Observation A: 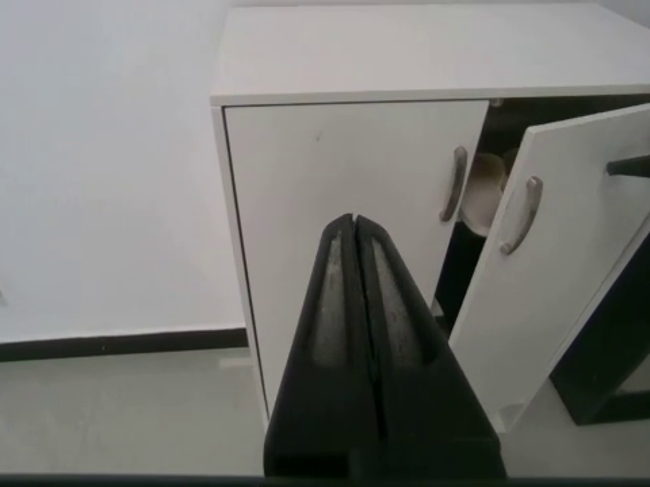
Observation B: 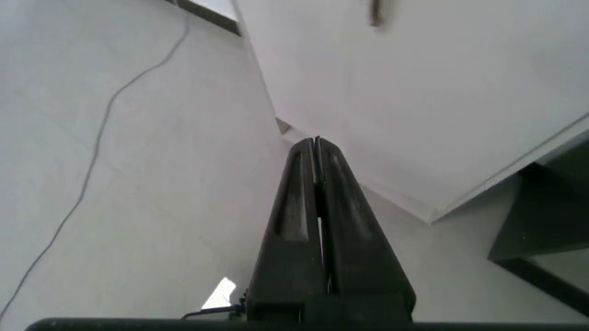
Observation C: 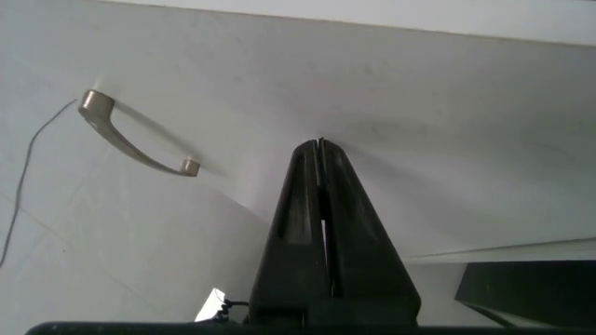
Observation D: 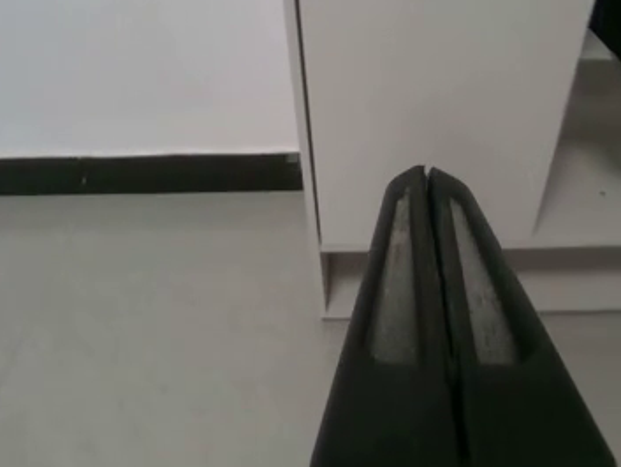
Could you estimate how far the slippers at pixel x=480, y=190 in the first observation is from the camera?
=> 541mm.
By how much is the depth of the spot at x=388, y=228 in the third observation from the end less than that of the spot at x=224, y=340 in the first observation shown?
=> 156mm.
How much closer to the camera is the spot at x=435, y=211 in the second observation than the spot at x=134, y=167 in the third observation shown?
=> 155mm.
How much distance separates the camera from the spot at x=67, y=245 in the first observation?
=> 729mm.
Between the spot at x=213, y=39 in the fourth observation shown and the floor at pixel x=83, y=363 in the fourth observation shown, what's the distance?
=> 396mm.
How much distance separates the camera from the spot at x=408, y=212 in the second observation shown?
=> 790mm.
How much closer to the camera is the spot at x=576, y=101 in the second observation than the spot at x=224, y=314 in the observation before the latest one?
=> 407mm.
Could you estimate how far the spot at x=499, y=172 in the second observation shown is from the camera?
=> 446mm.
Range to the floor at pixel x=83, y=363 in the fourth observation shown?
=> 675mm.
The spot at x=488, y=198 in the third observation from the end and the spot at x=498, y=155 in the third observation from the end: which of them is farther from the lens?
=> The spot at x=488, y=198 in the third observation from the end.
